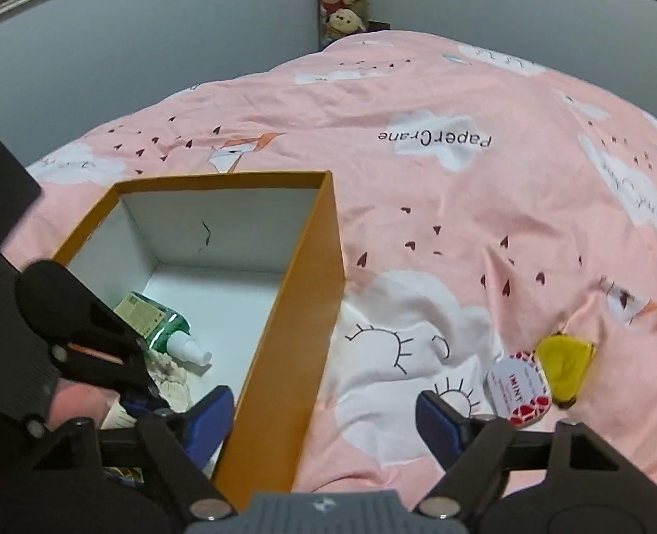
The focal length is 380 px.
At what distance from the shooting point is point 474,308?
31.1 centimetres

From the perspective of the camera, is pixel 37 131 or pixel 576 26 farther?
pixel 576 26

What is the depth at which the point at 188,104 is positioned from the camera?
2.131 feet

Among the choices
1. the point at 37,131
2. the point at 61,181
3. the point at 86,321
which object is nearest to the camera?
the point at 86,321

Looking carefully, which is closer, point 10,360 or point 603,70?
point 10,360

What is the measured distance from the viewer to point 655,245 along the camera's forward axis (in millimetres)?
405

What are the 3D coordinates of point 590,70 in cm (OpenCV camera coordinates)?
(121.7, -95.8, 136.1)

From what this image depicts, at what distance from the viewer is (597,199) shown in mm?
423

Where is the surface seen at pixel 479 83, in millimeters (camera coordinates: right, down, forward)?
(245, -306, 560)

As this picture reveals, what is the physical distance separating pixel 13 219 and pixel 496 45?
205.1 cm

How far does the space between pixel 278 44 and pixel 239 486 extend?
1988 mm

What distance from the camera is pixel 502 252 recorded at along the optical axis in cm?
35.6

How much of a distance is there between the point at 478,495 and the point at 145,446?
7.2 cm

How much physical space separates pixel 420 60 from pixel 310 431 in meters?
0.776

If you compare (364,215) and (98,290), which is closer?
(98,290)

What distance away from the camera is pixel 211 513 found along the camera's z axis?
0.049 metres

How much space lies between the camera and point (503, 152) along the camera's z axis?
18.27 inches

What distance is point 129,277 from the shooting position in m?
0.353

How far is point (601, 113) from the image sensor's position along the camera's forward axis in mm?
706

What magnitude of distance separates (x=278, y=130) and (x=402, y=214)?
0.294 metres

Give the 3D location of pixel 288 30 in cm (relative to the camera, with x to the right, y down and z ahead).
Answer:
(-19.7, -120.5, 171.7)

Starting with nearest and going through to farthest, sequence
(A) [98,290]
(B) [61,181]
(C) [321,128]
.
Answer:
(A) [98,290]
(B) [61,181]
(C) [321,128]

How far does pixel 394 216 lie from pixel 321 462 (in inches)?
9.29
